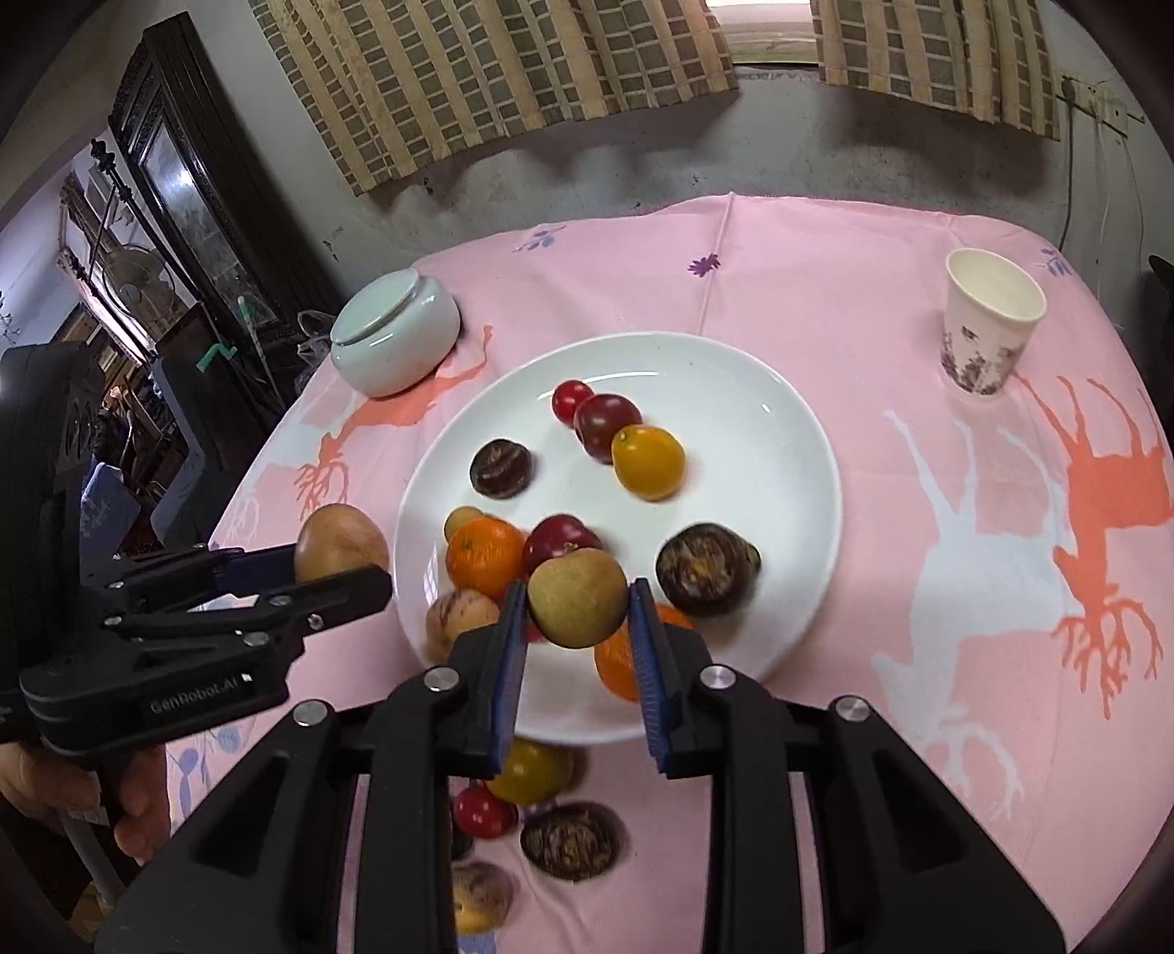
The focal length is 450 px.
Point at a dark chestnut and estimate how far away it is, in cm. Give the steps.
Location: (503, 465)
Edges: (492, 498), (511, 441)
Span in pixels = √((511 − 492)² + (498 − 441)²) = 60 px
Real span ≈ 3.8 cm
Distance from the camera = focal length × real span ÷ span in pixels = 450 × 3.8 ÷ 60 = 28.5 cm
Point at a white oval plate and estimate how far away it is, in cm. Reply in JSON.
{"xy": [760, 475], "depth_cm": 23.6}
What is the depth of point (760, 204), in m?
0.389
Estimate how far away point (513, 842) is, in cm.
17.1
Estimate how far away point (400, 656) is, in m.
0.254
